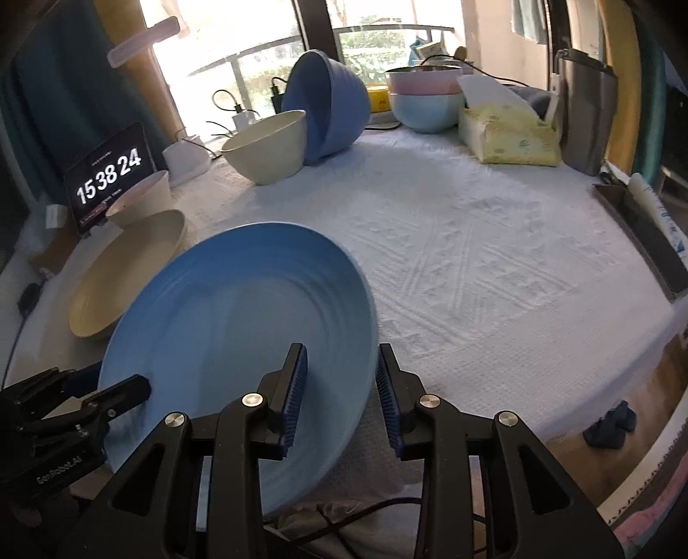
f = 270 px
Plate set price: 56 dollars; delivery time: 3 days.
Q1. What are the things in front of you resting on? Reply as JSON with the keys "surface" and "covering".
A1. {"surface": "table", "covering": "white textured cloth"}

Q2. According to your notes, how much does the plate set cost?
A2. The plate set costs 56 dollars.

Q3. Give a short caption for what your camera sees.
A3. Gripping a blue plate over a table

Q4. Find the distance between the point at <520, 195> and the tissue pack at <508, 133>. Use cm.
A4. Roughly 8.8 centimeters

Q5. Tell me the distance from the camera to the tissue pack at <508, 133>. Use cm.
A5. Roughly 22.0 centimeters

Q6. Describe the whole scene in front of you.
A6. Black gripper jaws are in the foreground, with a large blue plate held upright by them. Beyond it are bowls in several colours, a tissue pack, a dark tumbler and a digital clock display on a cloth-covered table. Bright windows with curtains at the sides fill the background.

